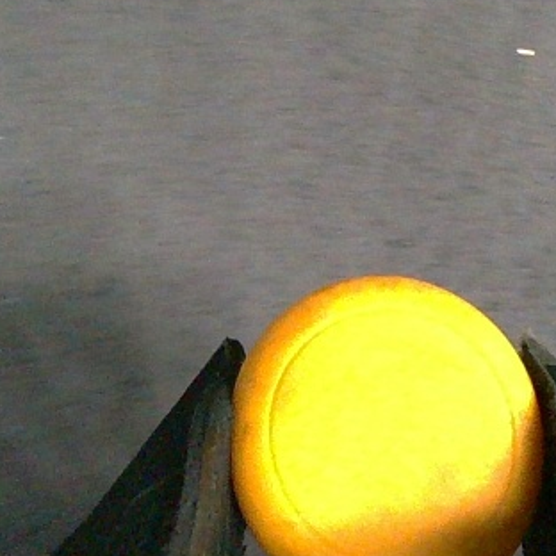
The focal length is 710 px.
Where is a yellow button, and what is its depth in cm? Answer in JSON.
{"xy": [389, 426], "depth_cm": 8.1}
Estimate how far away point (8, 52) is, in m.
0.35
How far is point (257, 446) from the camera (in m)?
0.08
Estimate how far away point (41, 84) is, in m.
0.34
